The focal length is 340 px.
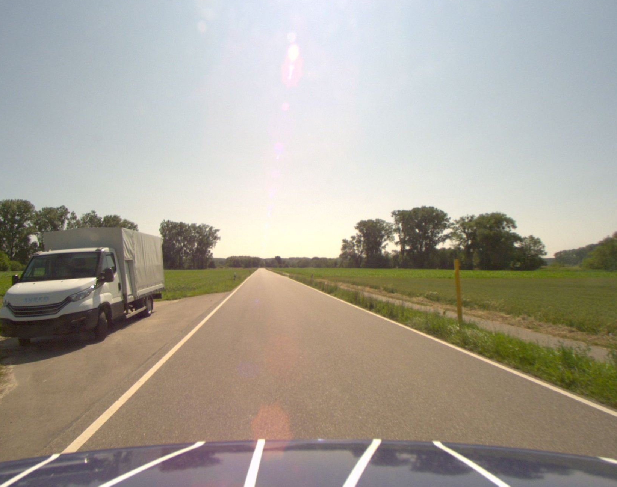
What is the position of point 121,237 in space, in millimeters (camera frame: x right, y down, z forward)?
(-5125, -166, 8684)

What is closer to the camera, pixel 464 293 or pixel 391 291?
pixel 464 293

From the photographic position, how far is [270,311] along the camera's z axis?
12165 millimetres

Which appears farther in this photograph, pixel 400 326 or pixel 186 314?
pixel 186 314

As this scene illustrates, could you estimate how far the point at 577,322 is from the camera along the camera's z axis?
12124 mm

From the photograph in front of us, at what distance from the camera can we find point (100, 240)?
8516 millimetres

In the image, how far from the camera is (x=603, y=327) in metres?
11.2

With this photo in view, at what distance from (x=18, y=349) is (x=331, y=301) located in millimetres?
12392

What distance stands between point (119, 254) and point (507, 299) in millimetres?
19578

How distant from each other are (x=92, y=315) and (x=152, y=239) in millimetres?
5234

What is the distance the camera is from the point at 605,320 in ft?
40.1

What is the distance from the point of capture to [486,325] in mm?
12368

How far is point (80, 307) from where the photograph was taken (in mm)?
6515

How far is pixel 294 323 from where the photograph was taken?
9.64 metres

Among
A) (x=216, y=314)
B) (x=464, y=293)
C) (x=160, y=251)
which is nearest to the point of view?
(x=216, y=314)

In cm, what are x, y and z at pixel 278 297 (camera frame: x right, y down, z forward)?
(-168, 278, 1710)

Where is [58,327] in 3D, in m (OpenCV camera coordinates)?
(-5.02, 1.68, 6.10)

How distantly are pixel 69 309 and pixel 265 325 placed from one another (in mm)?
4817

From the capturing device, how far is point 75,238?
8392 millimetres

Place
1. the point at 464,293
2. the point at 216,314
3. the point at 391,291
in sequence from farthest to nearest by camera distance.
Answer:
the point at 391,291 → the point at 464,293 → the point at 216,314

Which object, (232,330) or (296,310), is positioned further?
(296,310)

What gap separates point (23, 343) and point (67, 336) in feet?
2.62

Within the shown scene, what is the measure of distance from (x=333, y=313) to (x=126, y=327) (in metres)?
6.90
